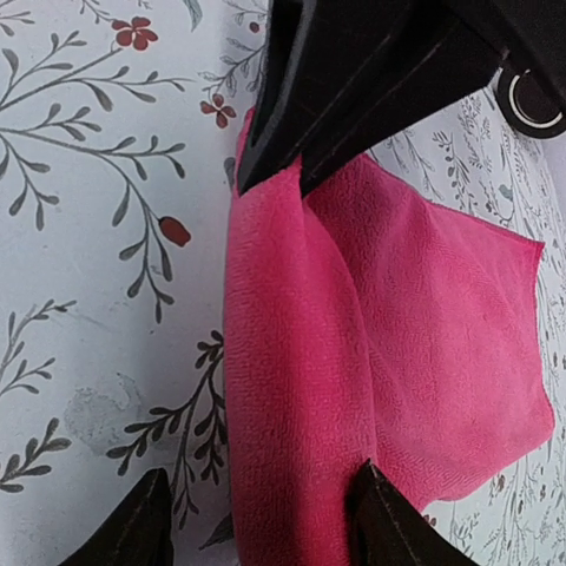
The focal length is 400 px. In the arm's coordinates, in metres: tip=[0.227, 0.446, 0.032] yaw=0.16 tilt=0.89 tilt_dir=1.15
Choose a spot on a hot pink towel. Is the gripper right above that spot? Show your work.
Hot pink towel: at (381, 324)
Where the gripper would land: (261, 485)
Error right in the image: about 0.062 m
Error up in the image: about 0.047 m
Image right, in the arm's axes = (cos(yaw), sin(yaw)) = (cos(0.16), sin(0.16)) = (0.987, 0.159)
Image up, in the arm's axes = (-sin(yaw), cos(yaw)) = (-0.159, 0.987)
Move = error right * image right + error up * image up = 0.062 * (0.987, 0.159) + 0.047 * (-0.159, 0.987) = (0.054, 0.056) m
Target = tip + move = (0.227, 0.446) + (0.054, 0.056) = (0.281, 0.502) m
Distance to move = sqrt(0.054^2 + 0.056^2) = 0.078 m
Lined up (within 0.02 m)? 0.078 >= 0.02, so no
